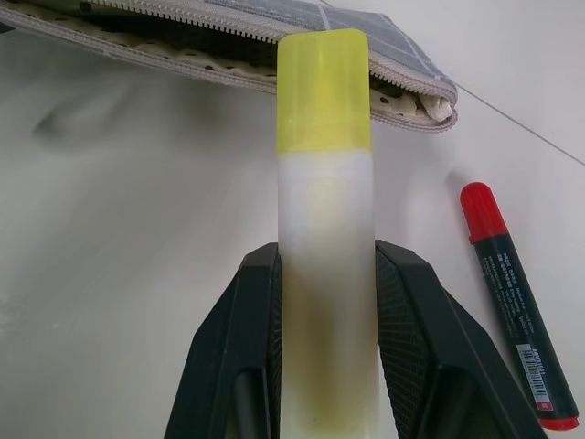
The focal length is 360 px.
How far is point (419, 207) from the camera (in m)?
0.205
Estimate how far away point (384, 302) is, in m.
0.082
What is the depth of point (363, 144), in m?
0.090
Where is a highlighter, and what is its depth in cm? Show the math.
Location: (324, 138)
Endpoints: (279, 235), (373, 233)
Size in the image = √((373 - 279)² + (235 - 233)²) = 94 px
Real size ≈ 2.3 cm
Distance from the camera = focal length · real size / size in the image = 360 · 2.3 / 94 = 8.8 cm
